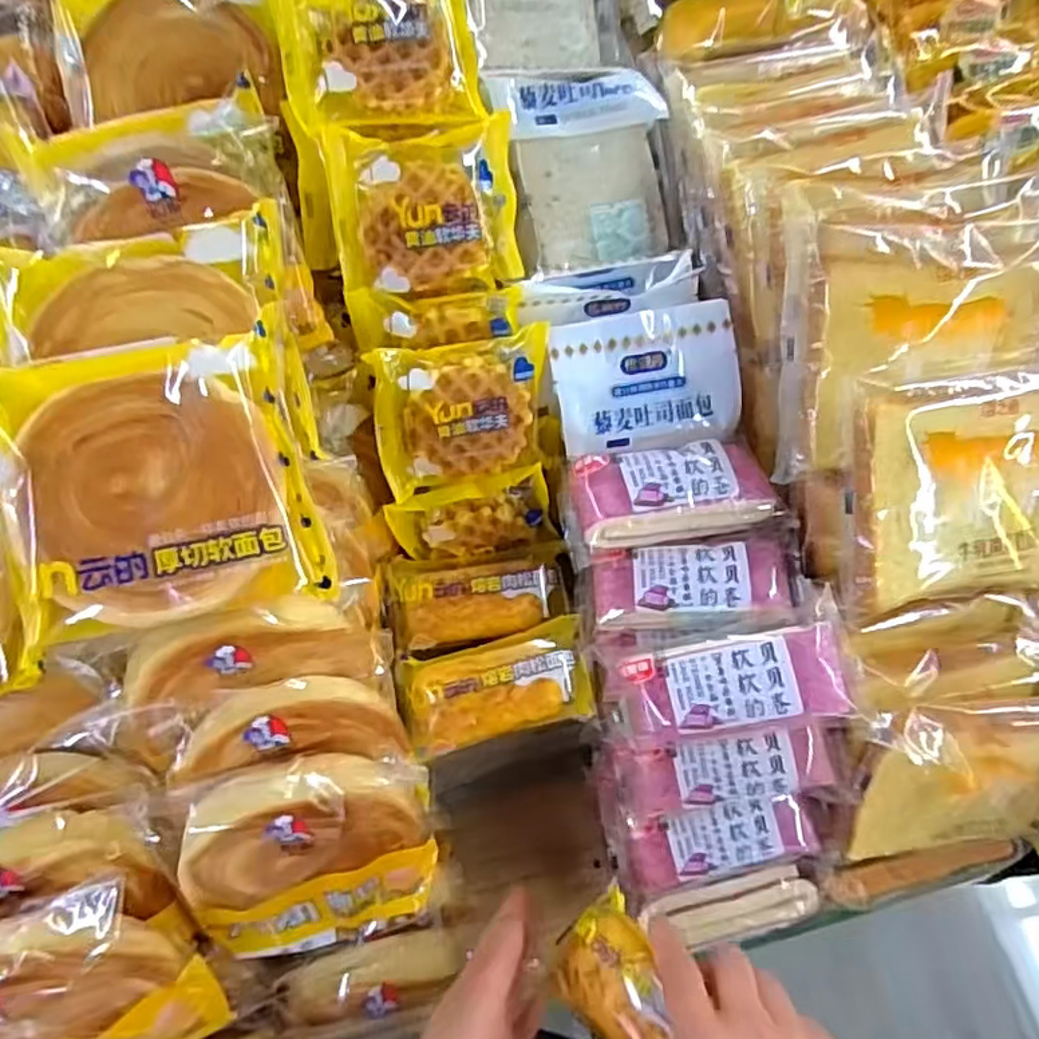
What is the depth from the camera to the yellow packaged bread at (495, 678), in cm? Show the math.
Opposite edges: (403, 712), (586, 664)
Physical size across the line of sight ~ 12.0 cm
Apparent size = sqrt((586 - 403)**2 + (712 - 664)**2) = 189 px
Focal length ~ 760 px
Distance from the camera = focal length * physical size / apparent size = 760 * 12.0 / 189 = 48.3 cm
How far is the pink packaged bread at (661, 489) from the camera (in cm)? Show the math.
Opposite edges: (571, 506), (768, 479)
Physical size across the line of sight ~ 12.6 cm
Apparent size = sqrt((768 - 571)**2 + (506 - 479)**2) = 199 px
Distance from the camera = focal length * physical size / apparent size = 760 * 12.6 / 199 = 48.1 cm
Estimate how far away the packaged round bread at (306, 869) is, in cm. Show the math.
Opposite edges: (178, 856), (437, 856)
Physical size across the line of sight ~ 15.0 cm
Apparent size = 437 - 178 = 259 px
Distance from the camera = focal length * physical size / apparent size = 760 * 15.0 / 259 = 44.0 cm
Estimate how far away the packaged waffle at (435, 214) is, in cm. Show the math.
Opposite edges: (332, 216), (517, 197)
Physical size across the line of sight ~ 11.4 cm
Apparent size = sqrt((517 - 332)**2 + (216 - 197)**2) = 186 px
Distance from the camera = focal length * physical size / apparent size = 760 * 11.4 / 186 = 46.6 cm
